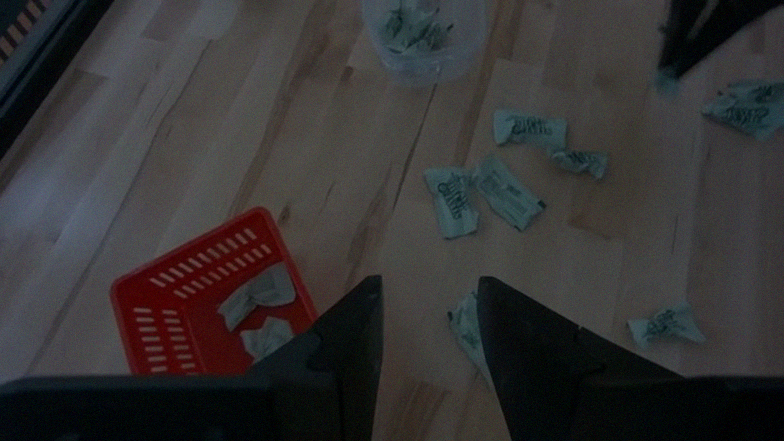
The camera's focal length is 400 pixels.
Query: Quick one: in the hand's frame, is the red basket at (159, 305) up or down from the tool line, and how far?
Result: Down 0.094 m
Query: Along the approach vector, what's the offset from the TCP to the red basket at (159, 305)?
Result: 0.146 m
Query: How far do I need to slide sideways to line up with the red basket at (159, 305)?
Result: Left 0.178 m
